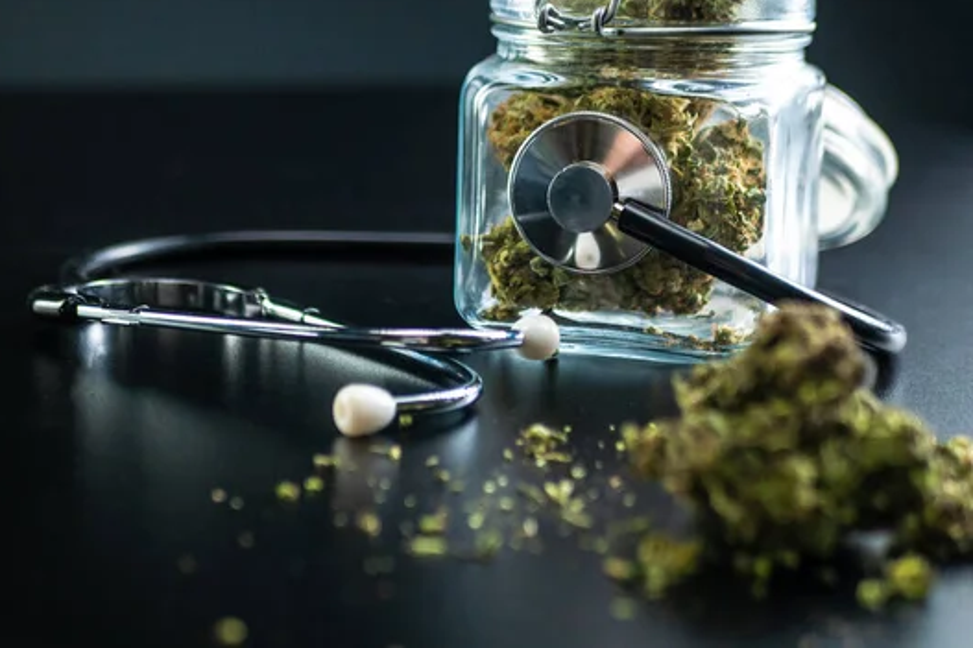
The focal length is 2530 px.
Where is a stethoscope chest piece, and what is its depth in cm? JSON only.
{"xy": [586, 191], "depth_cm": 71.7}
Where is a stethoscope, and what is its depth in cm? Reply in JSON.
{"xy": [552, 209], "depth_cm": 72.1}
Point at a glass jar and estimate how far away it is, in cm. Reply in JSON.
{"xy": [687, 119], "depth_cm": 71.2}
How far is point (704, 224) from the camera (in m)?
0.716
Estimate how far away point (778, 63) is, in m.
0.735
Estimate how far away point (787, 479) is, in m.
0.558
